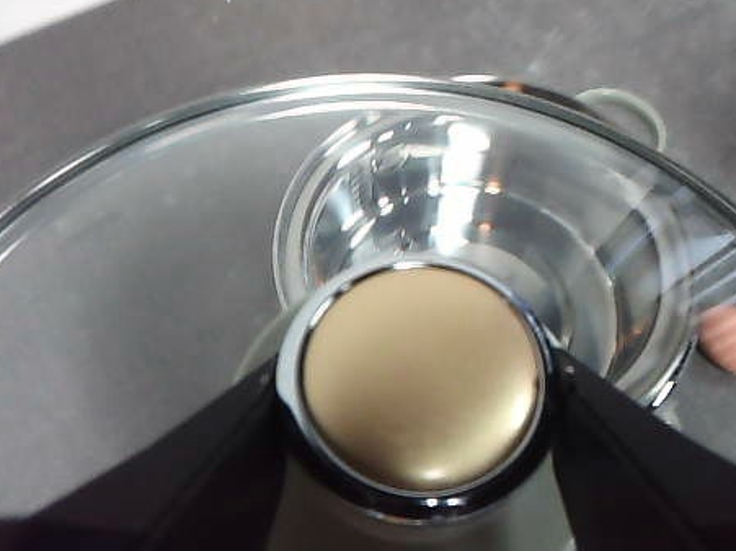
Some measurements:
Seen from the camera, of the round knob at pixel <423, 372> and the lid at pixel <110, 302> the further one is the lid.
